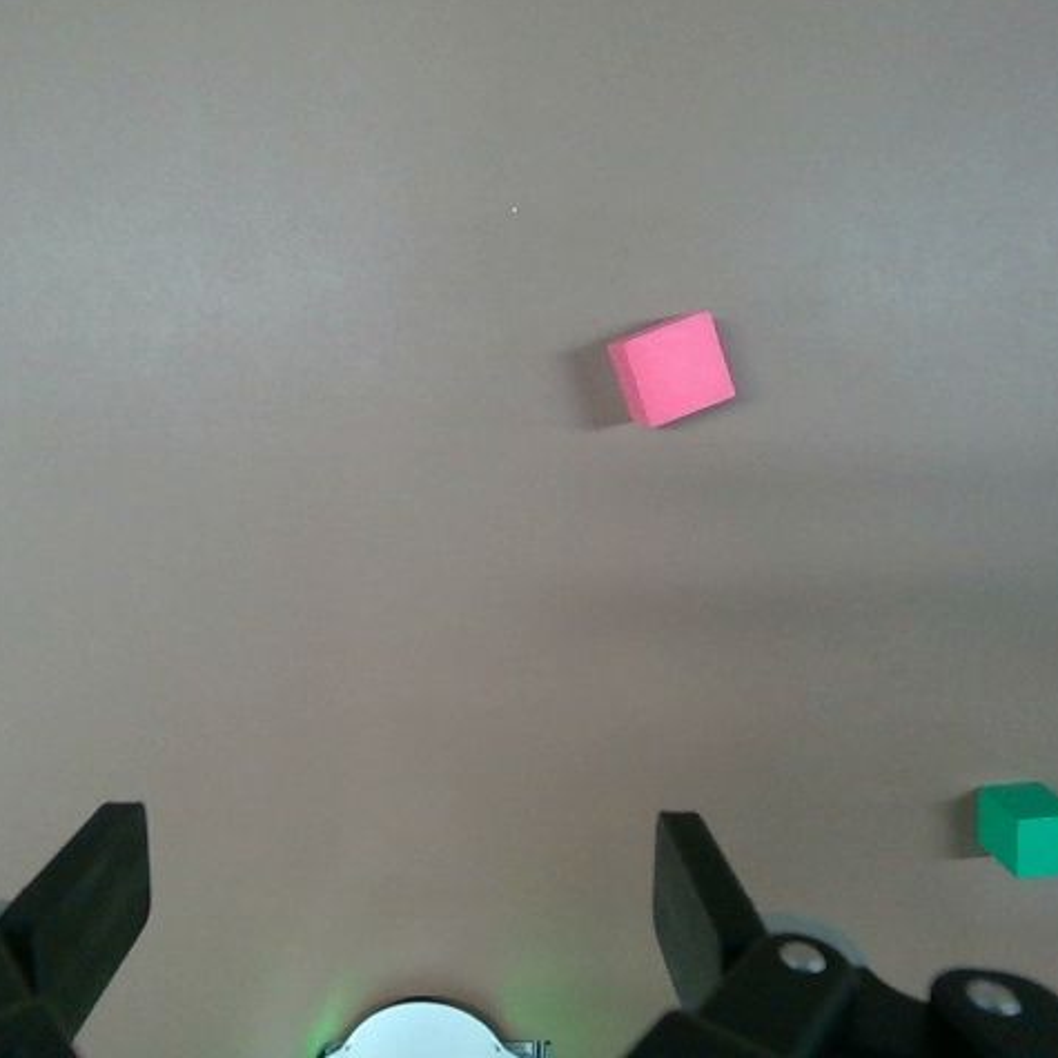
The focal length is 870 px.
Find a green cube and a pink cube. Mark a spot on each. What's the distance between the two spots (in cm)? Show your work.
Green cube: at (1032, 829), depth ≈ 63.3 cm
Pink cube: at (669, 366), depth ≈ 55.8 cm
Gap across the image ≈ 43.6 cm
Depth gap = 63.3 - 55.8 = 7.5 cm
Distance = √(gap across the image² + depth gap²) = √(43.6² + 7.5²) = 44.2 cm
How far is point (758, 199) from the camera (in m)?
0.591
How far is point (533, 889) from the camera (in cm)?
69.7
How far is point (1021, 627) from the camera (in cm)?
65.2
